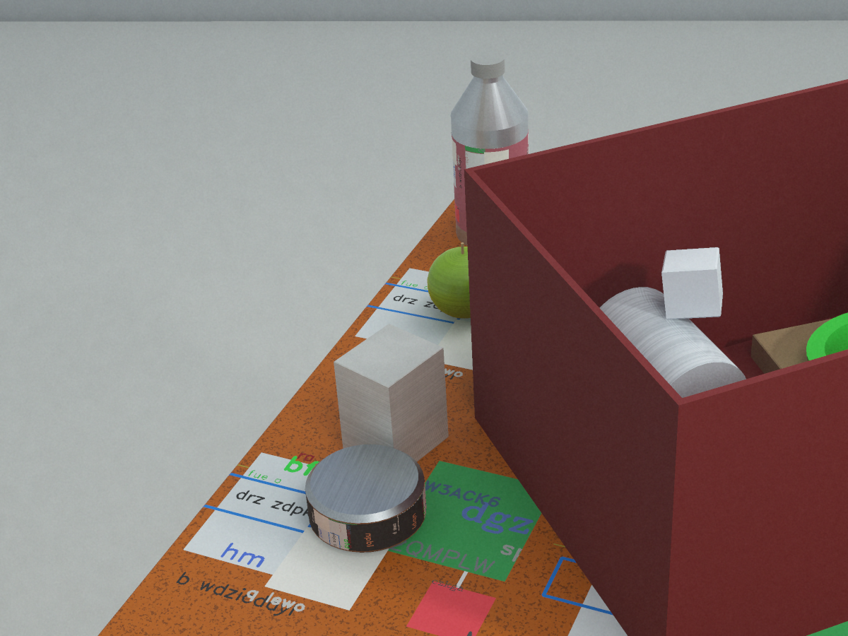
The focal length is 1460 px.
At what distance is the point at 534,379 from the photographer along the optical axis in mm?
992

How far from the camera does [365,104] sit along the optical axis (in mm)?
3522

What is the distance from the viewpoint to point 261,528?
1.050 metres

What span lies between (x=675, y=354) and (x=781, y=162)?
0.200 meters

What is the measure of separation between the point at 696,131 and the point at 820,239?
0.174 meters

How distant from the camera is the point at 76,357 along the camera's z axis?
269.9 centimetres

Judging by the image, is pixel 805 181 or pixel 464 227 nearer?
pixel 805 181

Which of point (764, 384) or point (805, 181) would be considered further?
point (805, 181)

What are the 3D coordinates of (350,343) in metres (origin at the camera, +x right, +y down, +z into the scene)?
(-0.062, 0.021, 1.238)

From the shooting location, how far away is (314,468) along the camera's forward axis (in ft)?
3.442

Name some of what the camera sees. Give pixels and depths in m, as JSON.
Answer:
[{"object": "cube", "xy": [692, 283], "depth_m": 1.040}]

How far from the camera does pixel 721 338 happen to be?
3.910ft

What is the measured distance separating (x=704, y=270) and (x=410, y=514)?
27.0 centimetres

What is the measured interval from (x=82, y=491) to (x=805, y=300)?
1.491 metres

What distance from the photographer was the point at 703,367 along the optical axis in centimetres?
101.0

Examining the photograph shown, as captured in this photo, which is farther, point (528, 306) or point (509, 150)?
point (509, 150)

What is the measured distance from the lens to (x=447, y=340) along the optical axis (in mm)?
1234

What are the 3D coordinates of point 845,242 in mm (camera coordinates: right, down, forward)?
(343, -62, 1188)
